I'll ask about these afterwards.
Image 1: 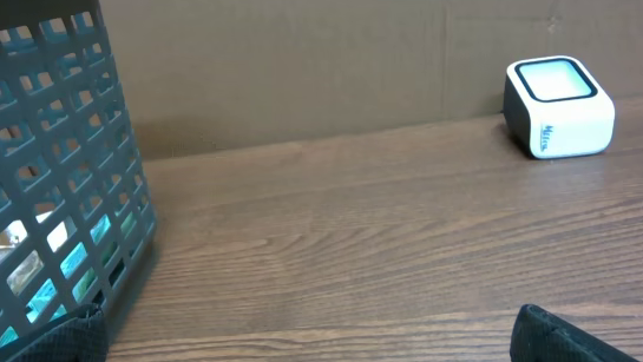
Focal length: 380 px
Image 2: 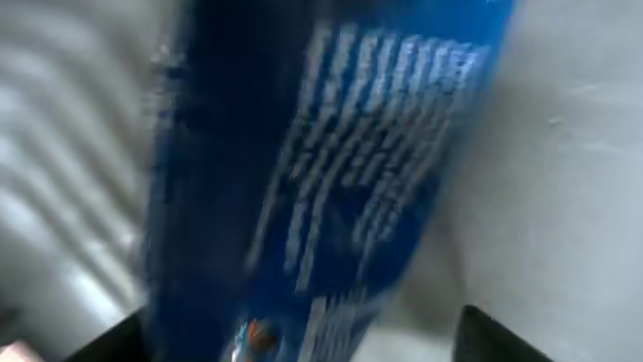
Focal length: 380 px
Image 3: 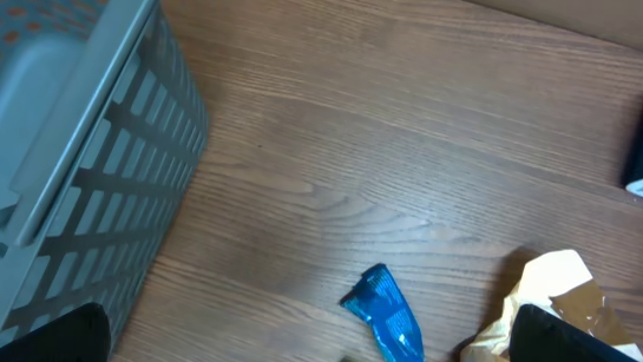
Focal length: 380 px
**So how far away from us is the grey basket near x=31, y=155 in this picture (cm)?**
14.0 cm

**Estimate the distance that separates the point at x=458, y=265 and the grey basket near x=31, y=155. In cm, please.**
38.8 cm

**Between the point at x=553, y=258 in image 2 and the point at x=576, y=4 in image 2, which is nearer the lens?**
the point at x=576, y=4 in image 2

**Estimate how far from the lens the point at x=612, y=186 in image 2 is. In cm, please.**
11.7 cm

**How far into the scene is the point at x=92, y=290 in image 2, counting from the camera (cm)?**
17.2 cm

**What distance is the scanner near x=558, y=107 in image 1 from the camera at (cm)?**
45.6 cm

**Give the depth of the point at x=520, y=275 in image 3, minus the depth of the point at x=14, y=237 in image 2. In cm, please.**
24.8 cm

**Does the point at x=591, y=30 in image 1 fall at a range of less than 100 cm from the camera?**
yes

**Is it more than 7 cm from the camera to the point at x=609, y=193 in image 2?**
yes

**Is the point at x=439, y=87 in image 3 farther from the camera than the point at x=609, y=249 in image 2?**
yes

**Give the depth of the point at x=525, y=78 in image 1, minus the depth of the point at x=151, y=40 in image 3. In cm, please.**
30.2 cm

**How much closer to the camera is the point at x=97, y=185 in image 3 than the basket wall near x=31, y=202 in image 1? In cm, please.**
3.6 cm

